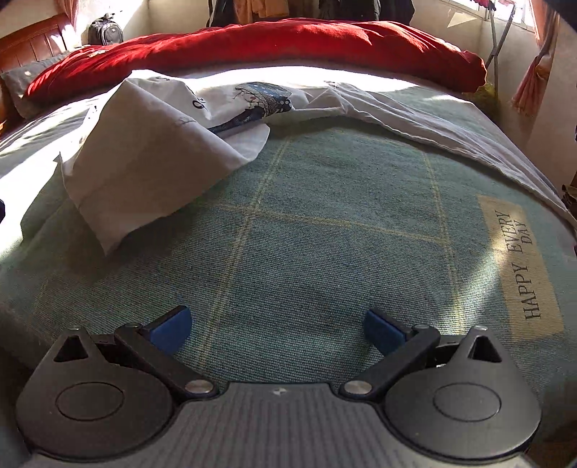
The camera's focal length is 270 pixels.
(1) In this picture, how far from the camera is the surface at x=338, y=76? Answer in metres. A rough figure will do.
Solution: 0.49 m
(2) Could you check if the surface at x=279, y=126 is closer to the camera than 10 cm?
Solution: no
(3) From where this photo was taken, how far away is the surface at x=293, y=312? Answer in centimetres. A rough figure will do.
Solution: 16 cm
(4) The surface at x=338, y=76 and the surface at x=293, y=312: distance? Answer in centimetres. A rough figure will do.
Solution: 54 cm
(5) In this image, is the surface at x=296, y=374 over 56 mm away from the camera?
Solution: yes
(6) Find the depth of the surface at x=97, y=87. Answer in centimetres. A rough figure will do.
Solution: 66 cm
